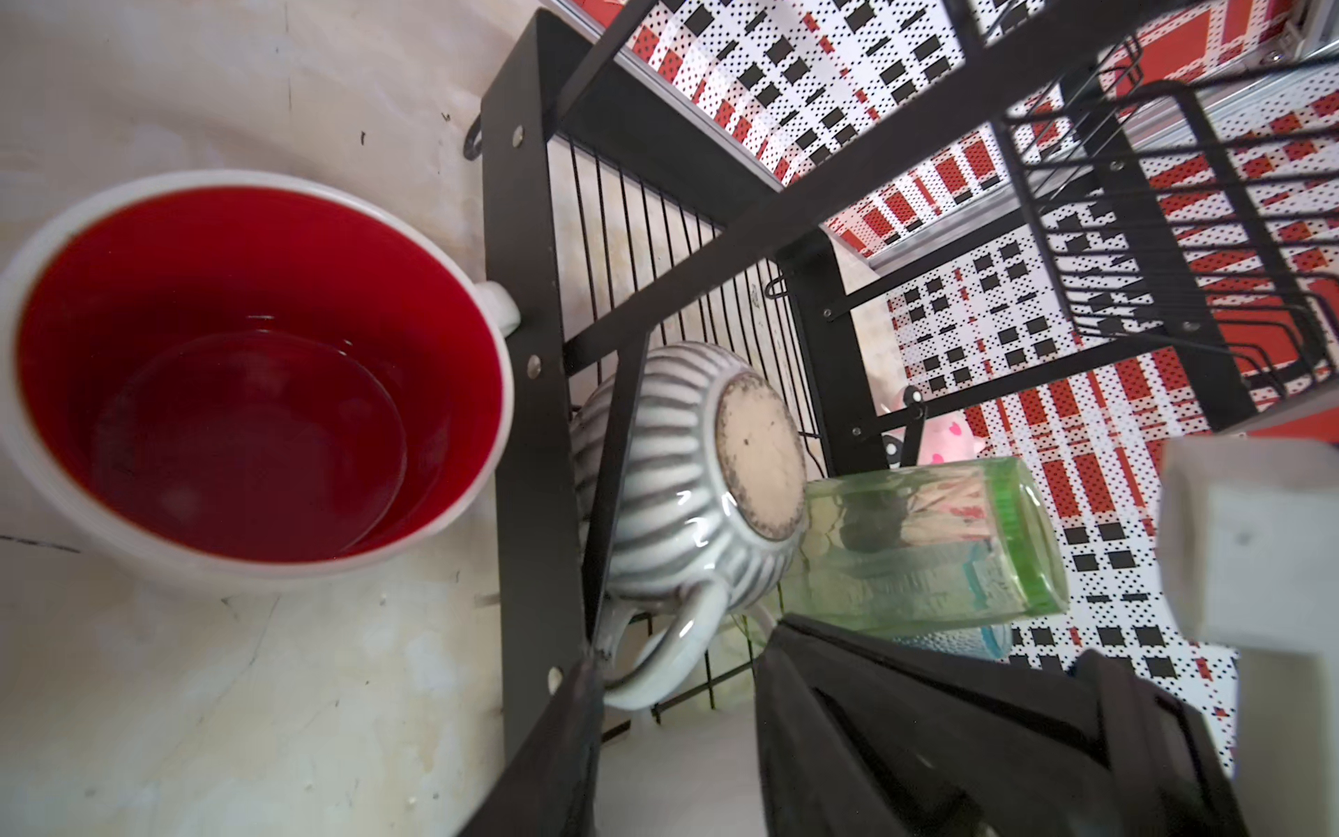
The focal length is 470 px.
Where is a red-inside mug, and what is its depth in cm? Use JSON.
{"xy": [258, 367], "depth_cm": 15.0}
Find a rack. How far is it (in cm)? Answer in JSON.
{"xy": [704, 257], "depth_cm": 11.5}
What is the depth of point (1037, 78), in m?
0.069
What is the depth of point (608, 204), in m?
0.294
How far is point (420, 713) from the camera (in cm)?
16.2
